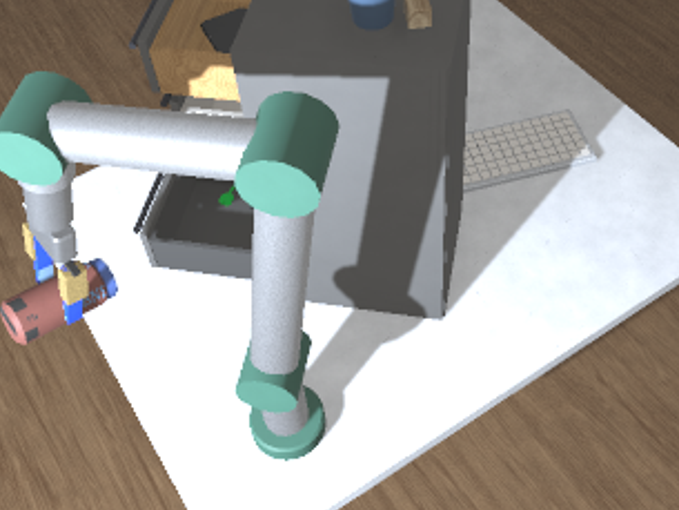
- Which is closer to where the photo was taken from, point (315, 435) or the keyboard at (524, 150)?
= point (315, 435)
- Give me the range from the camera to the jar at (50, 303). (in feet) Just the number.
= 4.0
- Let me know the depth of point (441, 10). (in feet) Just the number.
= 3.8
